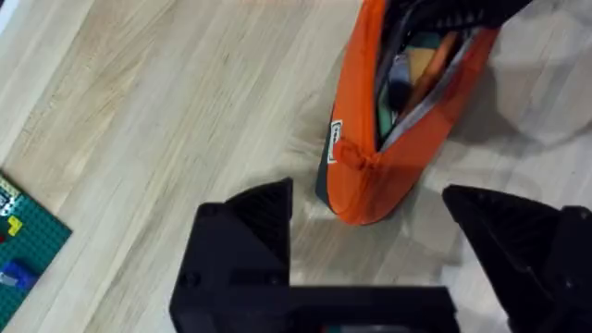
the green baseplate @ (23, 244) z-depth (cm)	36.3
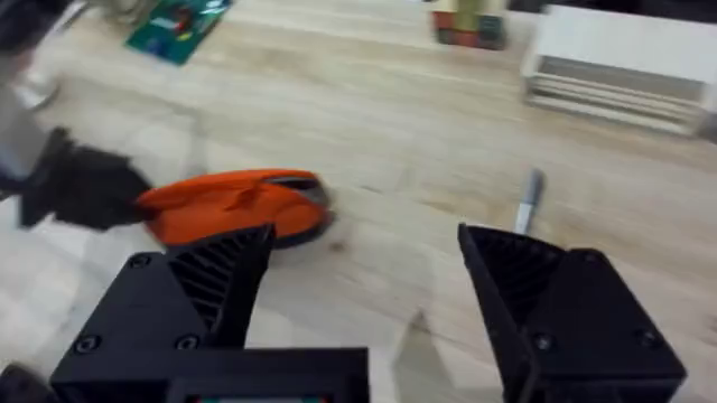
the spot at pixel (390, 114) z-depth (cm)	55.5
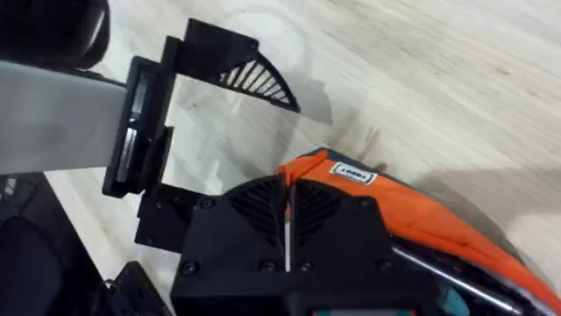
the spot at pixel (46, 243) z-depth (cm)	136.9
